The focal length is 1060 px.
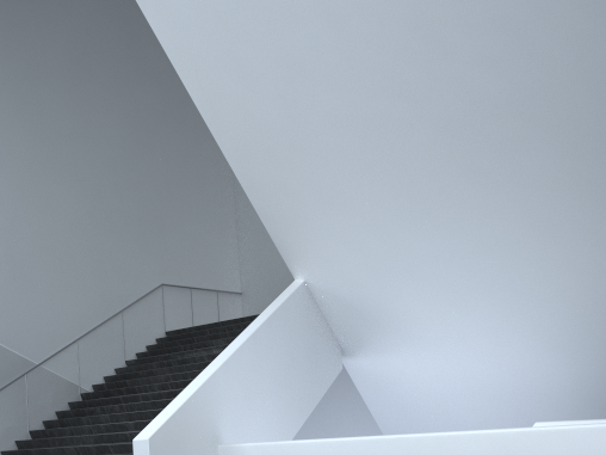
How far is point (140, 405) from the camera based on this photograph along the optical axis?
1862cm

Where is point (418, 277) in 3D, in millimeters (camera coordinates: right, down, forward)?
(1727, 756, 15905)

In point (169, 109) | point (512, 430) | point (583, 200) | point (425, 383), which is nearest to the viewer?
point (512, 430)

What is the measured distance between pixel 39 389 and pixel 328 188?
27.3ft

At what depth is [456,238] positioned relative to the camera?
1449cm

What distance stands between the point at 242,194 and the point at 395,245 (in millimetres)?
12335

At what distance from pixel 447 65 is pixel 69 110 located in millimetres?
12525

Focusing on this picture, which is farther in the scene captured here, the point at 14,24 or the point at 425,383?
the point at 14,24

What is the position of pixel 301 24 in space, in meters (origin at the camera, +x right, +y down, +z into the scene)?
(-0.02, -2.40, 12.75)

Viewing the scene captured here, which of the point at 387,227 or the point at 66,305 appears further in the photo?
the point at 66,305

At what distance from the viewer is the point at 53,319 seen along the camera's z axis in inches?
826

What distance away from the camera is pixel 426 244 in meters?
15.0

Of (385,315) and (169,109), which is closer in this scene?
(385,315)

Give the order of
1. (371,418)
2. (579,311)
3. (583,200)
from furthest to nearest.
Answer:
(371,418) > (579,311) > (583,200)

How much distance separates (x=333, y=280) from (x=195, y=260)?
8.68 m

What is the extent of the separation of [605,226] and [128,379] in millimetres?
11846

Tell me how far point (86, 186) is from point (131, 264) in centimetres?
208

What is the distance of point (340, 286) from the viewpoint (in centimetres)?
1757

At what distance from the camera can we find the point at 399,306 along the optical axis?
55.7ft

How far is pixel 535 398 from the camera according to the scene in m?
16.8

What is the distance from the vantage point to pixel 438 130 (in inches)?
507

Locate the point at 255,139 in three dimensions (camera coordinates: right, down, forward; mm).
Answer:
(-684, -1271, 15394)

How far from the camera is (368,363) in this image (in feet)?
63.7
